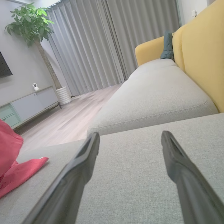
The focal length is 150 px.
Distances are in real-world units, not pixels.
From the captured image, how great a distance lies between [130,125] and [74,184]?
0.550 metres

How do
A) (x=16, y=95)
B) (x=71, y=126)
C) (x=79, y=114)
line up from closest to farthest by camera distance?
1. (x=71, y=126)
2. (x=79, y=114)
3. (x=16, y=95)

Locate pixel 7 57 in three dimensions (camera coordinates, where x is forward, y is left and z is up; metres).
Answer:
(2.929, 1.822, 0.949)

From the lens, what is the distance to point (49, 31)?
323.7cm

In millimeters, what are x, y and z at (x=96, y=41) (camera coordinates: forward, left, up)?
(3742, 346, 1629)

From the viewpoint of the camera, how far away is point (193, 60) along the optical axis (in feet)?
3.055

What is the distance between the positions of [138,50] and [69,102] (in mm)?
1929

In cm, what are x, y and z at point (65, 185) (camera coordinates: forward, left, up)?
(6.9, 2.1, -3.3)

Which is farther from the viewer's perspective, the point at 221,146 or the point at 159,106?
the point at 159,106

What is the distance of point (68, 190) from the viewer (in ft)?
0.221

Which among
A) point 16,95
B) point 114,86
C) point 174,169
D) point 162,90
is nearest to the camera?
point 174,169

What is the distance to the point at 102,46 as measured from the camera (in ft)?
12.241

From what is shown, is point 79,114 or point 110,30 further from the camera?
point 110,30

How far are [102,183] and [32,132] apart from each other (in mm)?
2346

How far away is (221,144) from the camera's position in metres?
0.243

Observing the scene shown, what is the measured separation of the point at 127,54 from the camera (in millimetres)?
3655

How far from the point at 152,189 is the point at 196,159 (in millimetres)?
89

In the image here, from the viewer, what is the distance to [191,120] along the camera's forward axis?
1.250 ft

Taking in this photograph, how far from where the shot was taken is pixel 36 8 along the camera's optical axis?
10.734ft

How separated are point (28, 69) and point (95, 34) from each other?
1627 millimetres

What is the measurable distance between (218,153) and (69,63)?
4.315 metres

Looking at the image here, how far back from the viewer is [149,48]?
8.563ft

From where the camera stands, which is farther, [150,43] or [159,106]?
[150,43]
